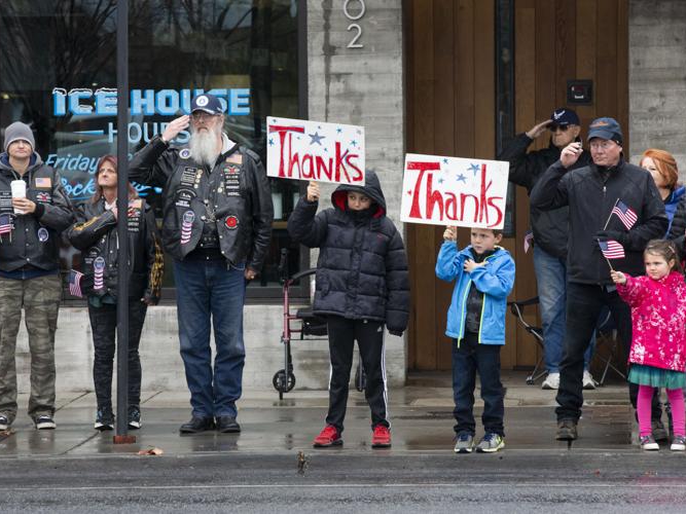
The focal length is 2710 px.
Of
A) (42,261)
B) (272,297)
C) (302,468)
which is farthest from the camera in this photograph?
(272,297)

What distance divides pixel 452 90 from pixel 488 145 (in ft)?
1.97

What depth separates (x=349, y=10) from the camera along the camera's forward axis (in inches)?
912

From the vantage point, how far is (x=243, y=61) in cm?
2372

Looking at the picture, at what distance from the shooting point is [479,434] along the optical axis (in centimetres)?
1859

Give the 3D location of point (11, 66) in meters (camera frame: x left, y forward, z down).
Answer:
(2.92, 23.92, -1.68)

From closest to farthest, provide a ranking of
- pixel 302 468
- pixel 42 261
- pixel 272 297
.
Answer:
pixel 302 468
pixel 42 261
pixel 272 297

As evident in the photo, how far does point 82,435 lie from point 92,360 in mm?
4356

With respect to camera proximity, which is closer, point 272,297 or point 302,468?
point 302,468

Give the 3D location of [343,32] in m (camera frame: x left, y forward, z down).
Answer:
(0.00, 23.16, -1.92)

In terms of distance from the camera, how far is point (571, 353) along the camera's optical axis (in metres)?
17.9

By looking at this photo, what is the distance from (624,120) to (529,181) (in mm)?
2040

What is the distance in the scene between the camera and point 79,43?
2392 cm

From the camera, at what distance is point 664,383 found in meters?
17.0

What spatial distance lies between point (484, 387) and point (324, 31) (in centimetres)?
654

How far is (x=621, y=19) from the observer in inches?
963

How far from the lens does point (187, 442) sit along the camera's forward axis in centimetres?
1831

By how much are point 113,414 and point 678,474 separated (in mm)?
5365

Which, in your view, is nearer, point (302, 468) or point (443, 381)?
point (302, 468)

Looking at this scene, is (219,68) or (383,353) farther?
(219,68)

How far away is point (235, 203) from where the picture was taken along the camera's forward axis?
1886 centimetres

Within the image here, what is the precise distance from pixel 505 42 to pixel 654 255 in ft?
26.7

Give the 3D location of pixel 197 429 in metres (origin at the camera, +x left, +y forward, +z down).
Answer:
(1.02, 19.11, 1.21)
